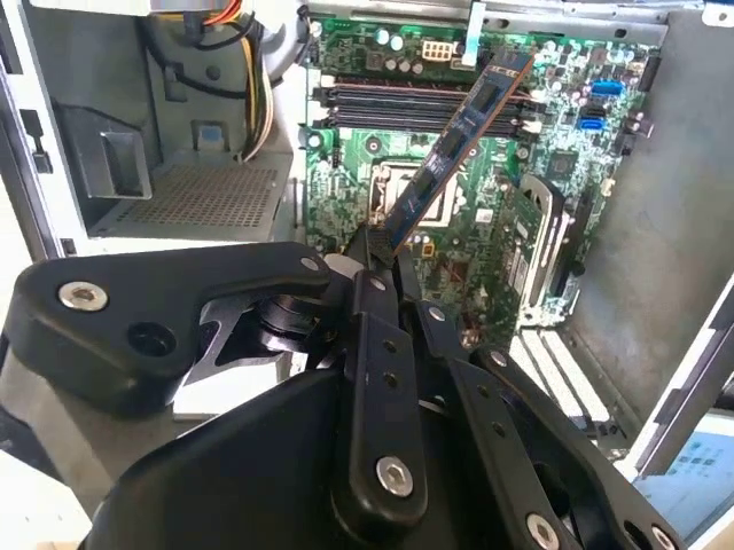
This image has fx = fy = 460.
Find the real distance, not the image one, between the spot at pixel (216, 50) and the green motherboard at (344, 205).
=> 0.140 m
How far off is the spot at pixel (653, 453) from whoever took this picture?
=> 0.292 m
Where along the depth axis is the green motherboard at (344, 205), counting from the camera?
=> 0.359 m
What is the Euclidean distance between the spot at pixel (565, 191) and the spot at pixel (341, 463)?
=> 0.354 m
What's the spatial distance between the spot at pixel (634, 244) and the spot at pixel (658, 143)?
=> 0.074 m
What's the distance from my viewpoint to the spot at pixel (634, 244)?
=> 0.340 m
At what distance from the camera does the spot at pixel (341, 463) appear?
=> 0.064 m
